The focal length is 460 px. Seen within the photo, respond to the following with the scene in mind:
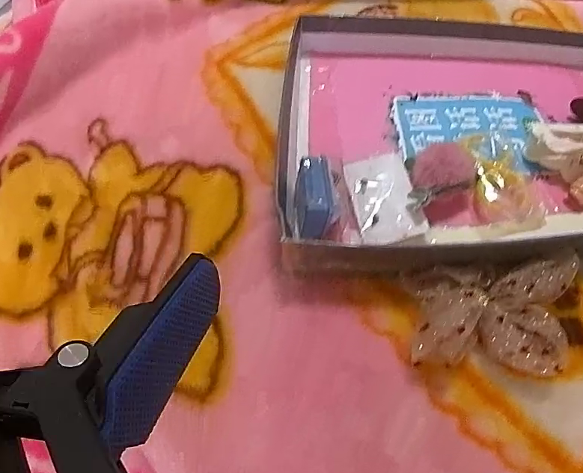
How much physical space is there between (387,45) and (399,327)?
0.257 m

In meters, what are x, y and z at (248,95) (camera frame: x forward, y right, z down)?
(0.353, -0.036, -0.110)

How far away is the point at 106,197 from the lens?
30.8cm

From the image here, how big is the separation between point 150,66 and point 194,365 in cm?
26.6

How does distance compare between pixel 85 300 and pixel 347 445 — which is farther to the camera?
pixel 85 300

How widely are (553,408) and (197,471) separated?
183mm

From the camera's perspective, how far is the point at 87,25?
1.163 feet

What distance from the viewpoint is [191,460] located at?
0.673 ft

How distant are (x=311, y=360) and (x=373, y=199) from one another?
0.108 metres

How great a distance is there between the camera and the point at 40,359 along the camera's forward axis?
0.795 ft

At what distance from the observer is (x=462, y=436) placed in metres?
0.208

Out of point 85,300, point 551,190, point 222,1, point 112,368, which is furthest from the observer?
point 222,1

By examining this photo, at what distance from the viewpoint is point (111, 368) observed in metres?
0.081

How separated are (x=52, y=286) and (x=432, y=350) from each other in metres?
0.225

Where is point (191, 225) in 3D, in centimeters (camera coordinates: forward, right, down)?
(29.1, -6.4, -0.5)

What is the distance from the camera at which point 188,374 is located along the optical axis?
23.3 cm

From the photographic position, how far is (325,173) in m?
0.269

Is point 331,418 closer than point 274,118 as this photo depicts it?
Yes

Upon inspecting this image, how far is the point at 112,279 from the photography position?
26.5cm

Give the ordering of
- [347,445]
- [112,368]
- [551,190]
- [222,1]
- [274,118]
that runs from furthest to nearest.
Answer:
[222,1] > [274,118] > [551,190] > [347,445] > [112,368]

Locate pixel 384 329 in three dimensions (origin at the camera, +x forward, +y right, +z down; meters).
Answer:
(0.249, 0.049, 0.052)

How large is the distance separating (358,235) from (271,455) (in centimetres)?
14.0

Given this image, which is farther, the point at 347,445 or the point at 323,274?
the point at 323,274
